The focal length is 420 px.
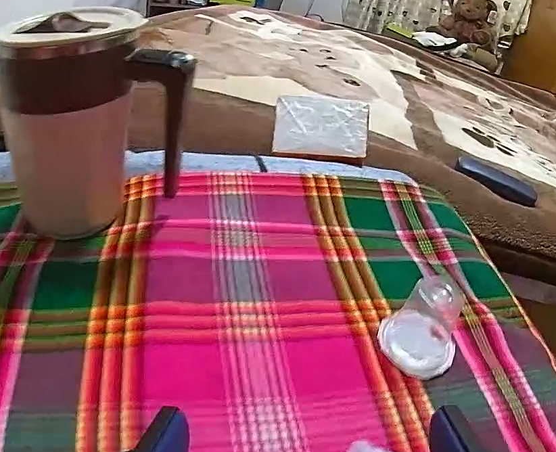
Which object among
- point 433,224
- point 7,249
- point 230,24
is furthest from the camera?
point 230,24

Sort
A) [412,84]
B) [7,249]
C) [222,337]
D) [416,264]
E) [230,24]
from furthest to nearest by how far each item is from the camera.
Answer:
1. [230,24]
2. [412,84]
3. [416,264]
4. [7,249]
5. [222,337]

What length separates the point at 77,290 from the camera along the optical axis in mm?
212

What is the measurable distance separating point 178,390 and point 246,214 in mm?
145

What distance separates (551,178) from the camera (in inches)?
29.65

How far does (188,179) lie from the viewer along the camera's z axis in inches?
12.06

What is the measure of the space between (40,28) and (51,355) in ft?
0.569

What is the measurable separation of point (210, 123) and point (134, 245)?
314mm

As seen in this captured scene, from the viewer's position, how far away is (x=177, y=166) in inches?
9.84

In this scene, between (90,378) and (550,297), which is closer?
(90,378)

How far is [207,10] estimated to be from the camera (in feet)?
4.326

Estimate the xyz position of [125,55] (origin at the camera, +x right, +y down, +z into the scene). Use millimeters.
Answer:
(-81, -93, 199)

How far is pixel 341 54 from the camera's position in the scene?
1115 mm

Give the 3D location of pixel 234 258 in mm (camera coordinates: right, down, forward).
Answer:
(-27, 19, 254)

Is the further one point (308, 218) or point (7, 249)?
point (308, 218)

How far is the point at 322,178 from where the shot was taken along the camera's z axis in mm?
329

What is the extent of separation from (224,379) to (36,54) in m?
0.186

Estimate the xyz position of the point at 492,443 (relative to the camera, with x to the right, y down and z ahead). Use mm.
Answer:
(109, 106, 169)

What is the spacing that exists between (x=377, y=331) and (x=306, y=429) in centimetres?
7.6

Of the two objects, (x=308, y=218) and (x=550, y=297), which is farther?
(x=550, y=297)

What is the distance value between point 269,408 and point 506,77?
8.704 feet

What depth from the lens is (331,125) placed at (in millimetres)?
394

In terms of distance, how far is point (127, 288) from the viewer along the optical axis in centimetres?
22.0
